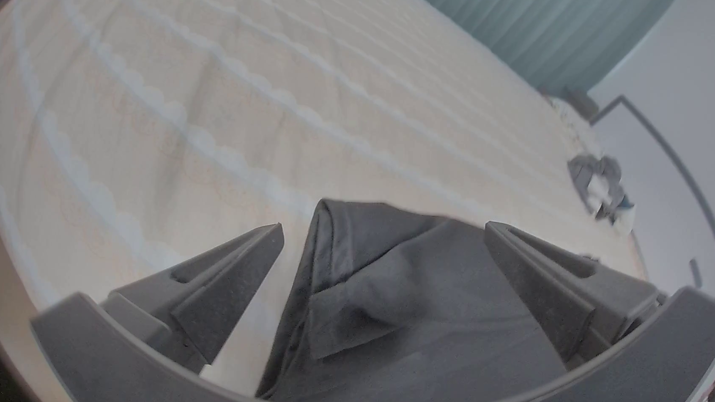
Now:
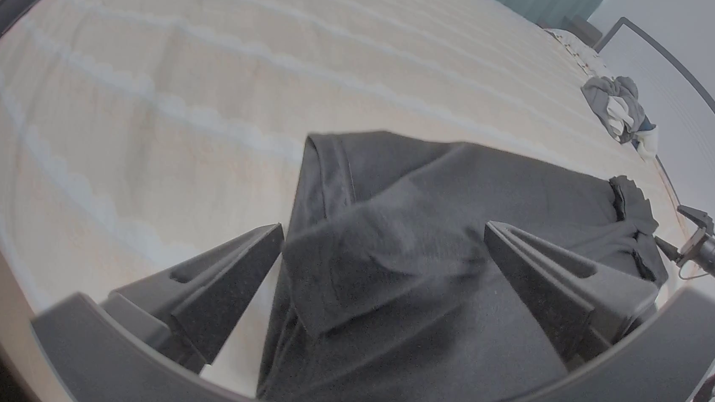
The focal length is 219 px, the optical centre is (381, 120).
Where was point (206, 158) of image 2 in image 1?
[231, 200]
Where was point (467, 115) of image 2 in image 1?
[454, 189]
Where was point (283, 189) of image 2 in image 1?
[295, 239]
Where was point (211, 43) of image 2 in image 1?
[243, 81]
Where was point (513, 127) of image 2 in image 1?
[494, 204]
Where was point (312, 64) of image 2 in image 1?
[331, 122]
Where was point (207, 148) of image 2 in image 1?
[233, 190]
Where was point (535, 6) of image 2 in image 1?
[540, 72]
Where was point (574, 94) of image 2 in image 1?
[559, 169]
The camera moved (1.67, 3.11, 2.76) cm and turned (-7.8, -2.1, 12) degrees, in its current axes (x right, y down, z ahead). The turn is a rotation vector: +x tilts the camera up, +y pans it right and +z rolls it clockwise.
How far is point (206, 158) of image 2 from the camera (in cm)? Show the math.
Match in image 1: (231, 200)
Lens distortion: too large to triangulate
Estimated depth ≈ 10.0 cm
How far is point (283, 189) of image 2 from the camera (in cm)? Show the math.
Match in image 1: (295, 239)
Lens distortion: too large to triangulate
Estimated depth ≈ 10.8 cm
